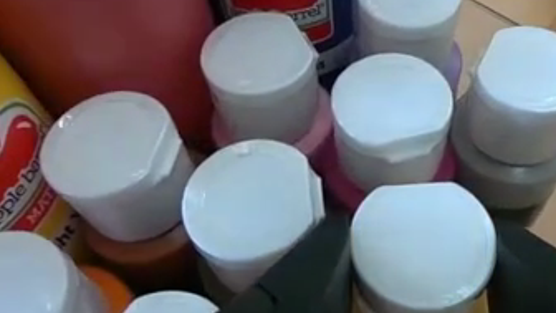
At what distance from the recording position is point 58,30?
0.114 metres

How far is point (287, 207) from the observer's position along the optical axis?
100 mm

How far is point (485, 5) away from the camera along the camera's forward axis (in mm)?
262

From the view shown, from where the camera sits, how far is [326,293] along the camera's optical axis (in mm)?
74

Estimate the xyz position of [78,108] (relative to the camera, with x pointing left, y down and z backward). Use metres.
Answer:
(0.040, -0.010, -0.119)

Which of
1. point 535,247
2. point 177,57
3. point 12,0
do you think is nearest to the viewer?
point 535,247

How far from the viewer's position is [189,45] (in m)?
0.132

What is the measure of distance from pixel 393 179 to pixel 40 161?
74 mm

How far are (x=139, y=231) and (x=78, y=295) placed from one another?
0.017 meters

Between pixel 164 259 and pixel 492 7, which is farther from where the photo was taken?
pixel 492 7

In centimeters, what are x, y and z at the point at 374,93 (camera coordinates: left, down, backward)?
(-2.0, -1.3, -11.0)

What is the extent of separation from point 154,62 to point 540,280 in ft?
0.310

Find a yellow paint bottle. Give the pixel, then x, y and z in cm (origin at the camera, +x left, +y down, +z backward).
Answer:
(421, 257), at (-2.5, 1.7, -9.0)

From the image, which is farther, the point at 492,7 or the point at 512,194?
the point at 492,7

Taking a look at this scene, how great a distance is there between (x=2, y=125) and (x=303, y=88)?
0.194 ft

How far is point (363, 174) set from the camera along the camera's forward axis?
113 millimetres

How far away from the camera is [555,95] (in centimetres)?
10.5

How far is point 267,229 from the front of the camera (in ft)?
0.322
